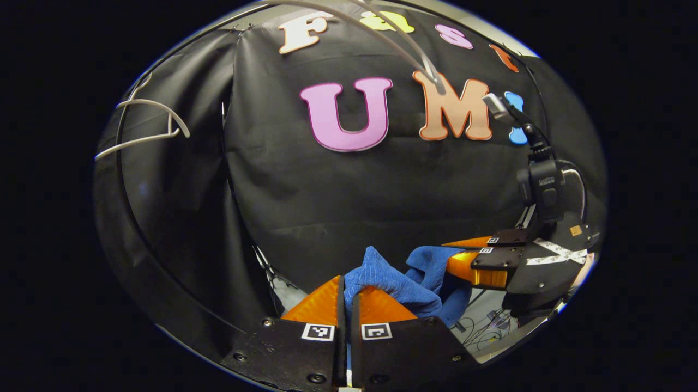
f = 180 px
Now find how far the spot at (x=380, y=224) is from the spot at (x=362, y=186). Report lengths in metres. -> 0.155m.
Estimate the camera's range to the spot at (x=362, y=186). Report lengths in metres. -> 0.531m.
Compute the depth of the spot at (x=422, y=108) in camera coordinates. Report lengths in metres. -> 0.419m.
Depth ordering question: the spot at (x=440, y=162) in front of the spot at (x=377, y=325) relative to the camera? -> No.
